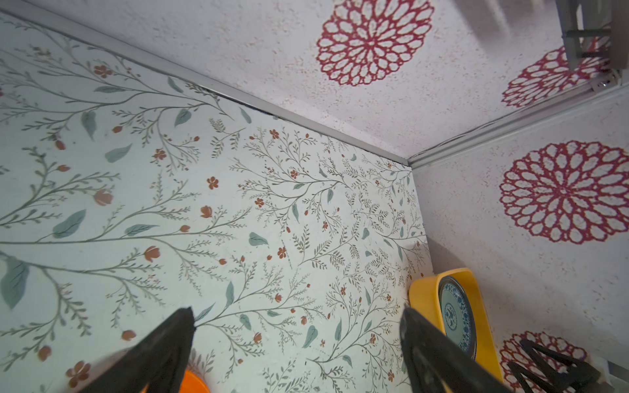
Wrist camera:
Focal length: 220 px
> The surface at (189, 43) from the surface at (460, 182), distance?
73.2 cm
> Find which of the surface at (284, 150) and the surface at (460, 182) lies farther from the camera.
The surface at (460, 182)
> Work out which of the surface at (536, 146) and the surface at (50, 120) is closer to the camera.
The surface at (50, 120)
